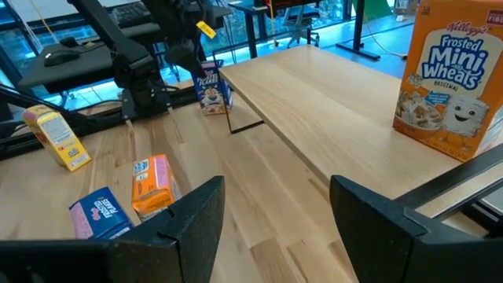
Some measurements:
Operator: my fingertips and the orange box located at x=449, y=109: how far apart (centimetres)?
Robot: 17.9
